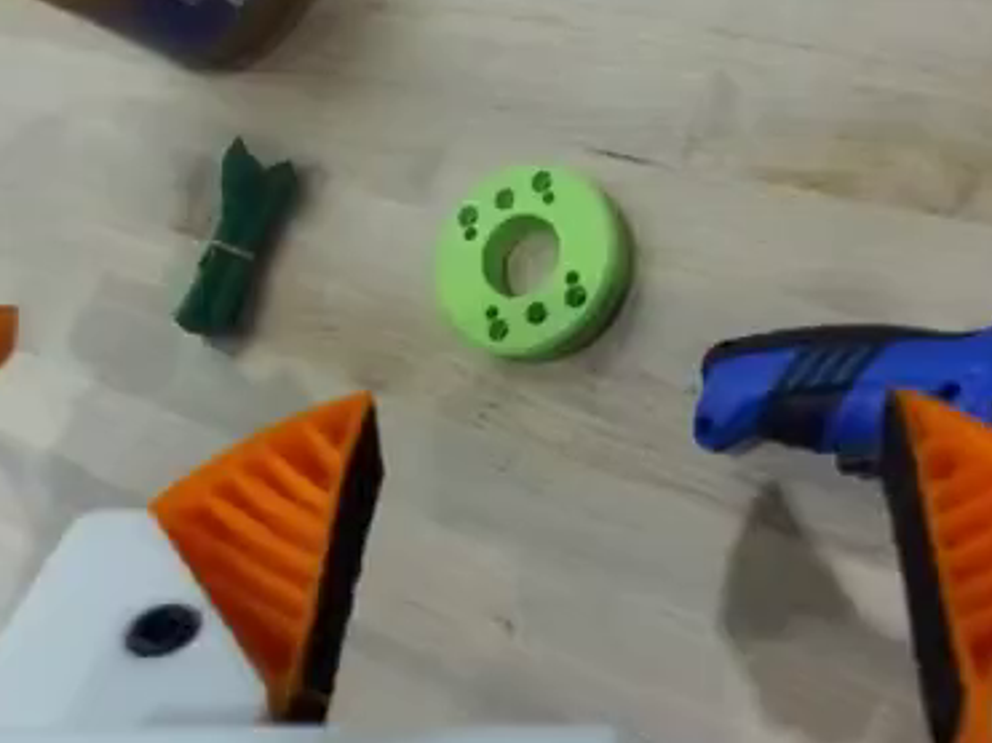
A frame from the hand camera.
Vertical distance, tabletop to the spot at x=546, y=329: 2.1 centimetres
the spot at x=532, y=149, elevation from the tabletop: 0.0 centimetres
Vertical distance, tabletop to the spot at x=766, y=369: 3.7 centimetres
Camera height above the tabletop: 38.5 centimetres
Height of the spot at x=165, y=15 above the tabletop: 6.0 centimetres
